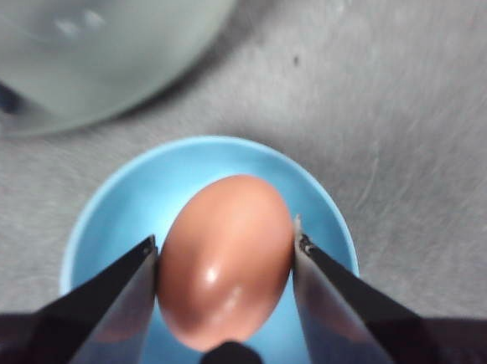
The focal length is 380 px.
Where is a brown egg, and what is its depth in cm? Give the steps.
Position in the image: (225, 260)
Edge pixels: (196, 349), (253, 176)
Size in the image = √((253 - 196)² + (349 - 176)²) = 182 px
True size ≈ 5.8 cm
Depth = focal length × true size / size in the image = 380 × 5.8 / 182 = 12.1 cm
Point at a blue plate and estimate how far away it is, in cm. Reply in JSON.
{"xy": [137, 204], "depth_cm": 18.1}
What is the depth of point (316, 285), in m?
0.10
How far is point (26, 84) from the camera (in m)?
0.14
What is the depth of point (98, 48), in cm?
14.0
